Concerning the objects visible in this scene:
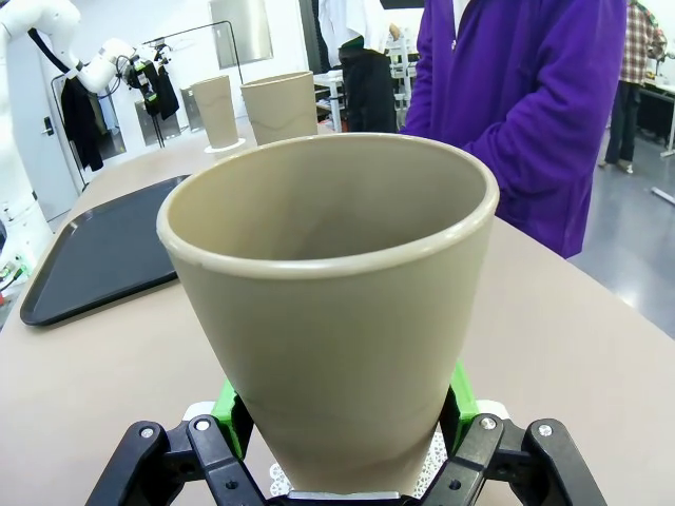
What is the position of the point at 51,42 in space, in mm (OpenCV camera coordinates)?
(-773, -586, 671)

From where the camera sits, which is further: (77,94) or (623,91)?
(77,94)

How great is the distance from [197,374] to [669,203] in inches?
120.96

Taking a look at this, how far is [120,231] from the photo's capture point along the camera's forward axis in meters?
0.489

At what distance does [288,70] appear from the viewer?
3.889 metres

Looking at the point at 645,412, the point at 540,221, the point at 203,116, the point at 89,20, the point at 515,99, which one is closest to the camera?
the point at 645,412

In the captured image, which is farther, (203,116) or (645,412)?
(203,116)

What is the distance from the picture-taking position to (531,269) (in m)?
0.303

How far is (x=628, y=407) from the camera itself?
175mm

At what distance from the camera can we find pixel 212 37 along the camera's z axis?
3.383 meters

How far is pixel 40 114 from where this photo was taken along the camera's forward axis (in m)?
2.843

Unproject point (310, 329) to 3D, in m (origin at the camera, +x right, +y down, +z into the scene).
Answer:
(-0.006, 0.011, 0.065)

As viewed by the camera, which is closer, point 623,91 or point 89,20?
point 623,91

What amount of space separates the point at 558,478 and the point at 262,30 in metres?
4.450

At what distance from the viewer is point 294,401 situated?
81 mm

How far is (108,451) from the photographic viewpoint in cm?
19.9

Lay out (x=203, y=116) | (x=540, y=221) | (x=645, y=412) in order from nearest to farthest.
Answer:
(x=645, y=412) → (x=540, y=221) → (x=203, y=116)

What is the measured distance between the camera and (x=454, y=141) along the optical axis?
0.604m

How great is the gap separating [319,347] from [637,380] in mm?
239

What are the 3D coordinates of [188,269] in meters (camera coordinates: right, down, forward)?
(-0.028, 0.001, 0.066)

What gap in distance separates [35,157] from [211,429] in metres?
4.482

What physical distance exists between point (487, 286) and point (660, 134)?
14.803ft

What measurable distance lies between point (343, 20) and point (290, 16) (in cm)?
222.9
